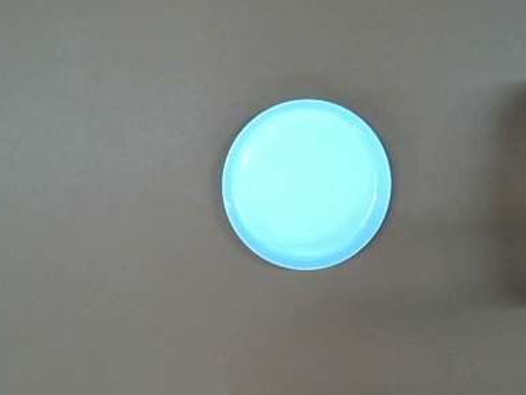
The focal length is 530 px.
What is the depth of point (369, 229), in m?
0.60
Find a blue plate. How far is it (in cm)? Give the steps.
Position in the image: (307, 173)
Endpoints: (222, 185), (391, 185)
Size in pixels = 391 − 222 = 169 px
True size ≈ 18.6 cm
Depth = focal length × true size ÷ size in pixels = 530 × 18.6 ÷ 169 = 58.3 cm
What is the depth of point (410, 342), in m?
0.63
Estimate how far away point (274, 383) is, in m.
0.64
